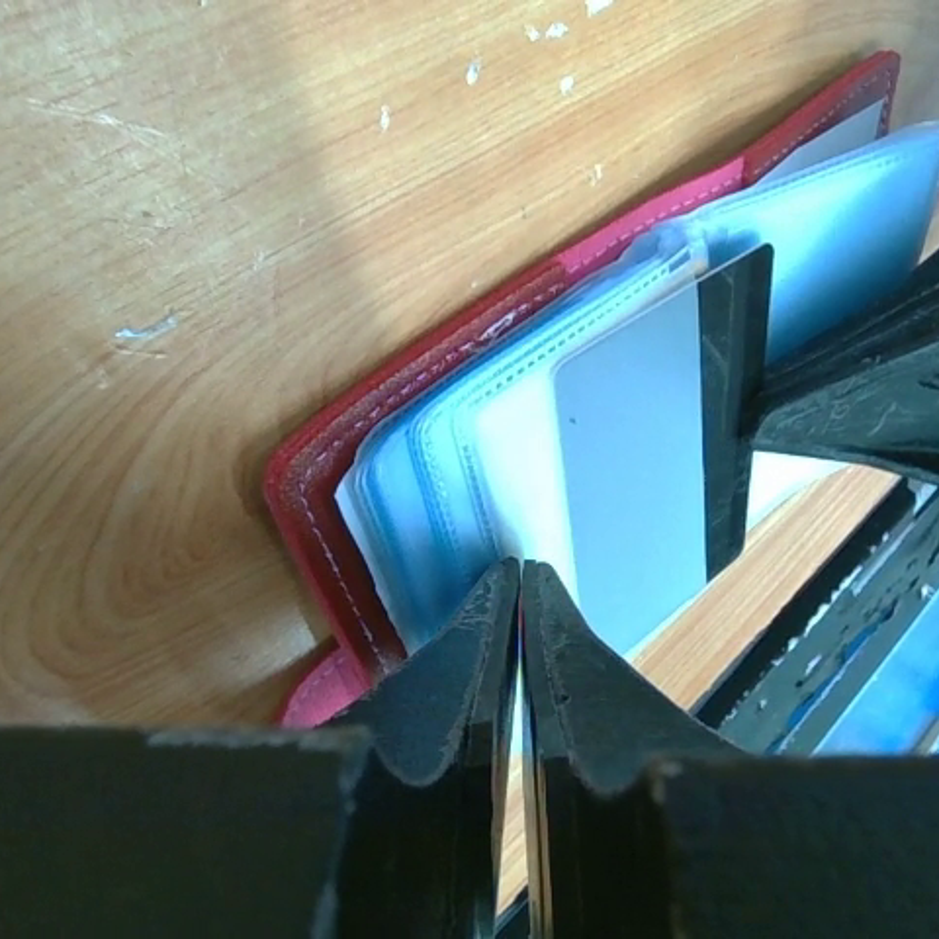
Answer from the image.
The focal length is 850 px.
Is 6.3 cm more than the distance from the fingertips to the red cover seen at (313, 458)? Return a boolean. true
